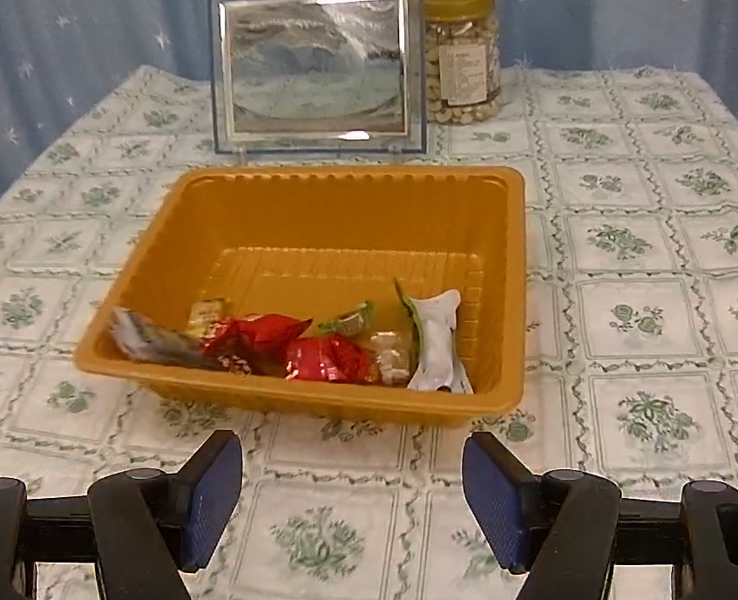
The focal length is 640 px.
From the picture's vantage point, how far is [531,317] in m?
0.447

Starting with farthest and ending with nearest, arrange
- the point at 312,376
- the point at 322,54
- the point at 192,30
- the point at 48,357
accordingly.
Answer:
the point at 192,30, the point at 322,54, the point at 48,357, the point at 312,376

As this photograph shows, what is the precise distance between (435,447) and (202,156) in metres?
0.430

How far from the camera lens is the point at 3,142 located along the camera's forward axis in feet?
3.128

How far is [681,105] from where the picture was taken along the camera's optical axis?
25.83 inches

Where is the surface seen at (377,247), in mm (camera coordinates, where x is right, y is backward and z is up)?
(7, -507, 41)

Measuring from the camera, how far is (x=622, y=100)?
0.672m

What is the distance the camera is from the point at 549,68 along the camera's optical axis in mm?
810

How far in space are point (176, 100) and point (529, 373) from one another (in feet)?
1.964

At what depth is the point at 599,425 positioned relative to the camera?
14.85 inches

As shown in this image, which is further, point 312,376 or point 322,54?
point 322,54

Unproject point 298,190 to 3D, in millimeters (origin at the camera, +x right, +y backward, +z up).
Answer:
(-54, -495, 84)

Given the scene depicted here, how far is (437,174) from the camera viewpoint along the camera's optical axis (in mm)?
469

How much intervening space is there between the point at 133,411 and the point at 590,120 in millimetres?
526

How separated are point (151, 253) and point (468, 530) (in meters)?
0.288

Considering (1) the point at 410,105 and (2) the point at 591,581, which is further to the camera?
(1) the point at 410,105

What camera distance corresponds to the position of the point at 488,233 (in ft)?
1.565

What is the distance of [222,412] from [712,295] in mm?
358

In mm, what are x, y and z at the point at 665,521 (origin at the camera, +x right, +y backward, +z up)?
(44, -85, -33)

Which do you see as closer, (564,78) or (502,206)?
(502,206)

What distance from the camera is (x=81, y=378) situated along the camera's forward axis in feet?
1.470

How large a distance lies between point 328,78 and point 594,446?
1.374 ft

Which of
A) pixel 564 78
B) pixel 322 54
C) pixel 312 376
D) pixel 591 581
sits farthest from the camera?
pixel 564 78
